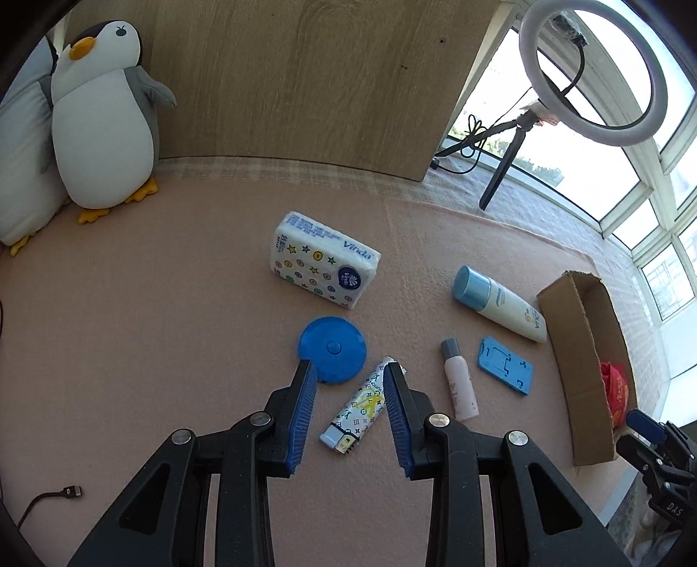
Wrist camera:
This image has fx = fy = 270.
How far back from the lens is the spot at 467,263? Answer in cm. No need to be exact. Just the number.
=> 29
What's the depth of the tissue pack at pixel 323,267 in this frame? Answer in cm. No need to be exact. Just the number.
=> 18
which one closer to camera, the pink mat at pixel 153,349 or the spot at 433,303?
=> pink mat at pixel 153,349
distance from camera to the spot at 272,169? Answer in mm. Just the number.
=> 282
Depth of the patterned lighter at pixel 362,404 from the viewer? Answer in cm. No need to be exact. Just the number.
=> 18
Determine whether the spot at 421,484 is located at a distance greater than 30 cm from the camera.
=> Nope.
